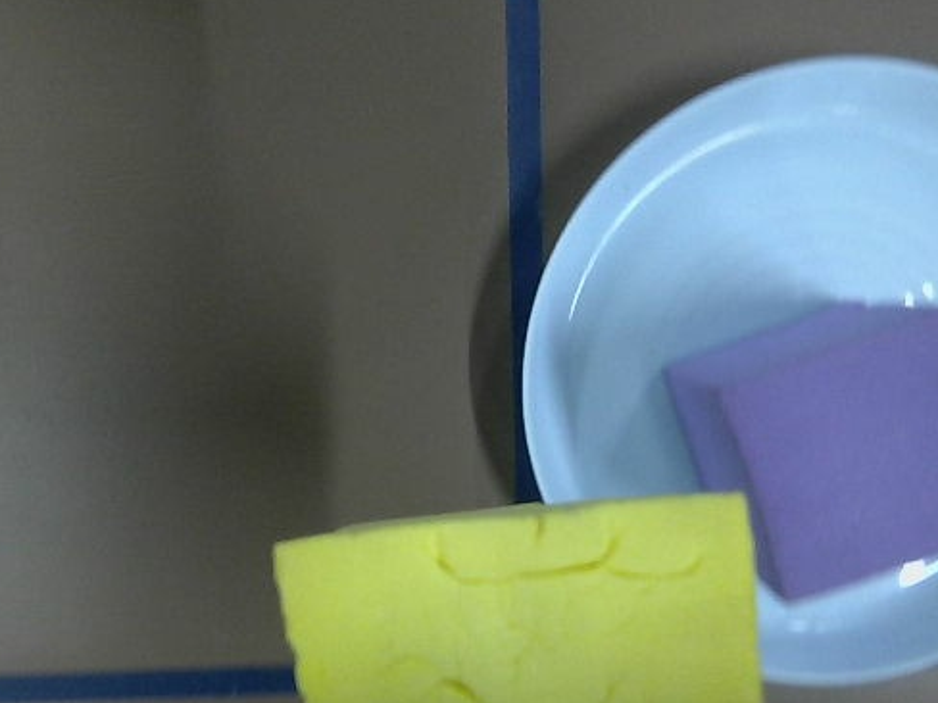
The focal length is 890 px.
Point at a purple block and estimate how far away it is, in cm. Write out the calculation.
Location: (846, 444)
Opposite edges: (797, 318), (878, 572)
Size in pixels = sqrt((878 - 797)**2 + (572 - 318)**2) = 267 px
Real size ~ 7.5 cm
Distance = focal length * real size / size in pixels = 890 * 7.5 / 267 = 25.0 cm
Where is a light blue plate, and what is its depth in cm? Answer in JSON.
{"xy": [721, 250], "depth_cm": 26.7}
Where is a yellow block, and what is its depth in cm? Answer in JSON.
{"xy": [531, 671], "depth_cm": 11.0}
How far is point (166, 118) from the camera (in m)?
0.27
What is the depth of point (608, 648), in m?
0.11
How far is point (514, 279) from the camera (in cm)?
27.3
